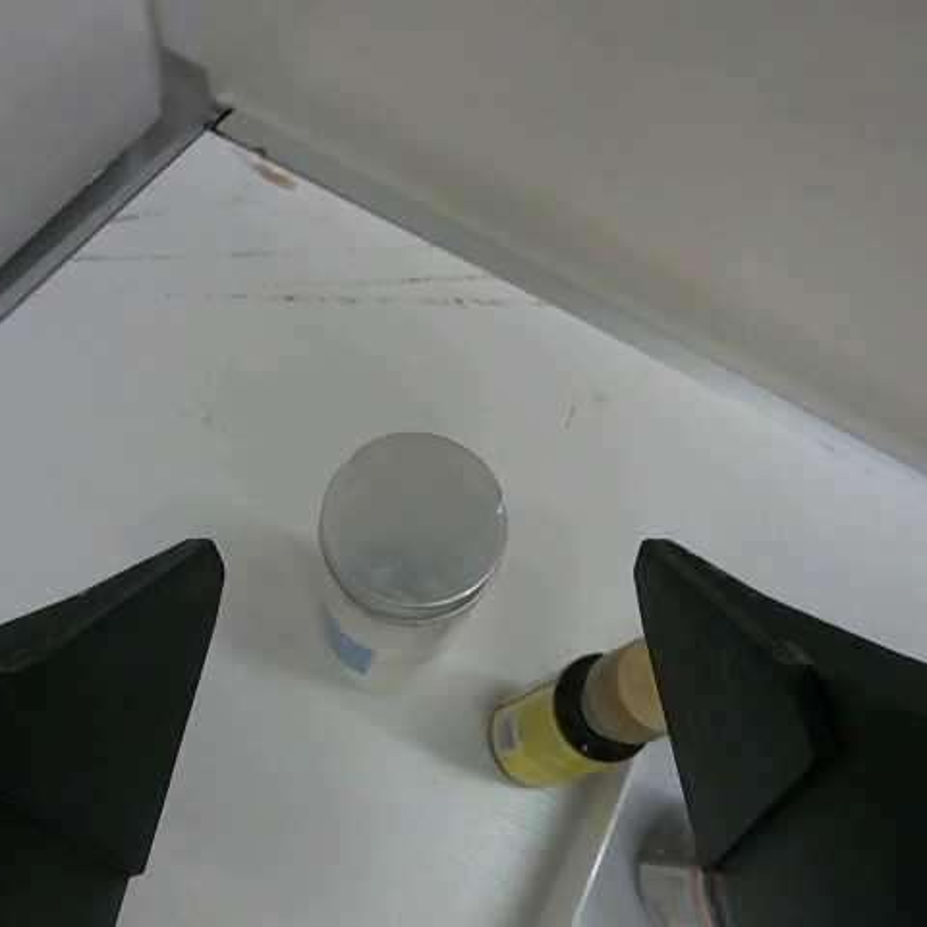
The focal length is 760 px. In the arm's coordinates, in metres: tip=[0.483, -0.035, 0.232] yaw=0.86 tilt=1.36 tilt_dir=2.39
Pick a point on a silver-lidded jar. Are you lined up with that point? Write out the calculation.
Silver-lidded jar: at (410, 551)
Where the gripper would land if it went straight down: (349, 730)
Offset right in the image ≈ 0.006 m
Offset up in the image ≈ 0.029 m
Image right, in the arm's axes = (cos(yaw), sin(yaw)) = (cos(0.86), sin(0.86)) = (0.652, 0.758)
Image up, in the arm's axes = (-sin(yaw), cos(yaw)) = (-0.758, 0.652)
Move = offset right × image right + offset up × image up = 0.006 × (0.652, 0.758) + 0.029 × (-0.758, 0.652) = (-0.018, 0.023) m
New position = tip + move = (0.483, -0.035) + (-0.018, 0.023) = (0.465, -0.012) m
Length of the move = √((-0.018)² + 0.023²) = 0.029 m
Lined up (within 0.02 m)? 0.029 ≥ 0.02, so no
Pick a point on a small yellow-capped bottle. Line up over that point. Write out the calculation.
Small yellow-capped bottle: at (570, 721)
Where the gripper would land if it went straight down: (349, 730)
Offset right in the image ≈ 0.067 m
Offset up in the image ≈ -0.011 m
Image right, in the arm's axes = (cos(yaw), sin(yaw)) = (cos(0.86), sin(0.86)) = (0.652, 0.758)
Image up, in the arm's axes = (-sin(yaw), cos(yaw)) = (-0.758, 0.652)
Move = offset right × image right + offset up × image up = 0.067 × (0.652, 0.758) + (-0.011) × (-0.758, 0.652) = (0.052, 0.044) m
New position = tip + move = (0.483, -0.035) + (0.052, 0.044) = (0.535, 0.009) m
Length of the move = √(0.052² + 0.044²) = 0.068 m
Lined up before moving (within 0.02 m)? 0.068 ≥ 0.02, so no
